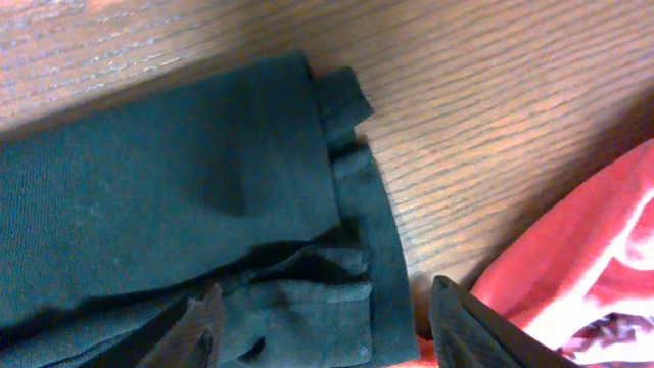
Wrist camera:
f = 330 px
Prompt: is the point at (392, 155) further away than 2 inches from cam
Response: yes

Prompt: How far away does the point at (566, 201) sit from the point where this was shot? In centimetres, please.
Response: 15 centimetres

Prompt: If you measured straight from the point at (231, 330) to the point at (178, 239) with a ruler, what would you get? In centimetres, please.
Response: 4 centimetres

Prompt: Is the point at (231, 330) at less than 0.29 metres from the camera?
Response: yes

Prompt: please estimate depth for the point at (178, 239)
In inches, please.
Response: 5 inches

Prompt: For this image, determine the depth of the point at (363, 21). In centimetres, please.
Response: 12 centimetres

